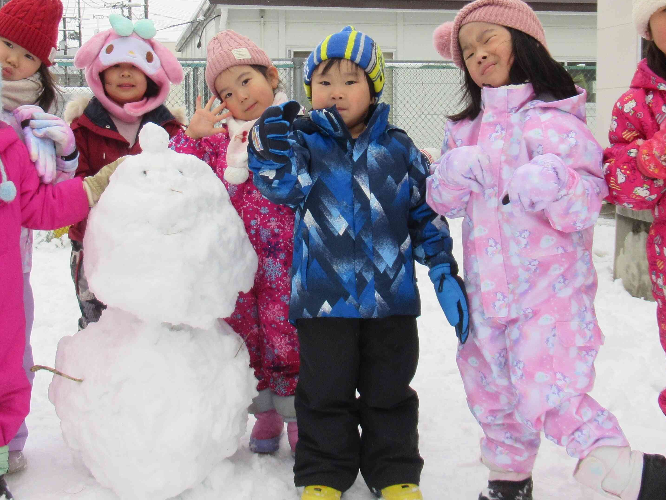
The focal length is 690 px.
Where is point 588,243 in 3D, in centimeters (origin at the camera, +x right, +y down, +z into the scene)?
(82, -2, 224)

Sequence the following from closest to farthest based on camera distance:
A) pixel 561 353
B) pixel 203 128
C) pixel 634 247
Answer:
pixel 561 353 < pixel 203 128 < pixel 634 247

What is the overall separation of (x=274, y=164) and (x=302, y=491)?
1118 millimetres

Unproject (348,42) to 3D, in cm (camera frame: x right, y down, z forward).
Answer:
(5, -69, 228)

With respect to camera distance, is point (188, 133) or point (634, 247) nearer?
point (188, 133)

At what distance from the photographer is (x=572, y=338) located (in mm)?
2087

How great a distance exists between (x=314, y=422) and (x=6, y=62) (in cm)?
181

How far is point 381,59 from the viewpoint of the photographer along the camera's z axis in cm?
241

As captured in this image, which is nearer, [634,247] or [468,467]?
[468,467]

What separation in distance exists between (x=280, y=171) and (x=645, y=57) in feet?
4.11

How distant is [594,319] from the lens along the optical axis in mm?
2153

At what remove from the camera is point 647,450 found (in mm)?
2678

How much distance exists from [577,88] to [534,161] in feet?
1.40

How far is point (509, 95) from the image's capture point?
2189mm

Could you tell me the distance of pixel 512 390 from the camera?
7.32 feet

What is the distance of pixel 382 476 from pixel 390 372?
0.34 metres

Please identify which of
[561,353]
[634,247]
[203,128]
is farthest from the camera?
[634,247]

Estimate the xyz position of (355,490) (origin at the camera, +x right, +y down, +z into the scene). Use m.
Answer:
(0.08, 0.84, 2.46)

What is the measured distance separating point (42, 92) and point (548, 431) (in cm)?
230

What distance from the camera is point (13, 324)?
2.33 meters

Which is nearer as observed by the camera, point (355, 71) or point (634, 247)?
point (355, 71)

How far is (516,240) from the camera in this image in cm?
214

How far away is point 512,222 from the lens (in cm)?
215
